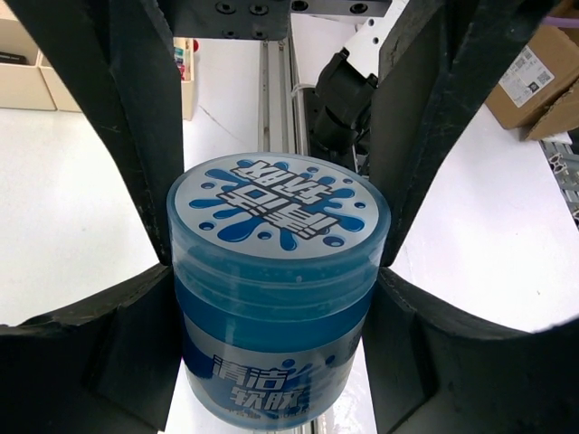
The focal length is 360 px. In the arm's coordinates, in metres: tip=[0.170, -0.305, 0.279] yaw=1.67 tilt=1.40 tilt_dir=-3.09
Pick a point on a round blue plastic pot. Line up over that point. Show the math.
Round blue plastic pot: at (278, 234)
Where the gripper would land: (275, 259)
Gap right in the picture: about -0.012 m
Gap up in the picture: about -0.018 m (as if seen from straight overhead; perspective puts the point's pixel above the landing spot)
Picture right, in the arm's axes = (cos(yaw), sin(yaw)) = (cos(1.67), sin(1.67)) = (-0.099, 0.995)
Picture up, in the arm's axes = (-sin(yaw), cos(yaw)) = (-0.995, -0.099)
Move = gap right * picture right + gap up * picture up = -0.012 * (-0.099, 0.995) + (-0.018) * (-0.995, -0.099) = (0.019, -0.010) m
Goal = tip + move = (0.170, -0.305) + (0.019, -0.010) = (0.189, -0.315) m
Length of the move = sqrt(0.019^2 + (-0.010)^2) = 0.021 m
Already lined up (within 0.02 m)? 0.021 >= 0.02, so no
